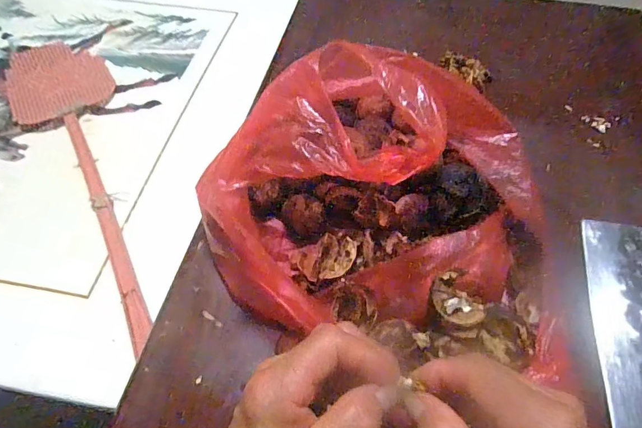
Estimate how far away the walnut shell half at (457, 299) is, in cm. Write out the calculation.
Endpoints: (436, 279), (475, 325)
True size ≈ 3.9 cm
Apparent size = √((475 − 436)² + (325 − 279)²) = 60 px
Focal length ≈ 400 px
Depth = focal length × true size ÷ apparent size = 400 × 3.9 ÷ 60 = 26.0 cm
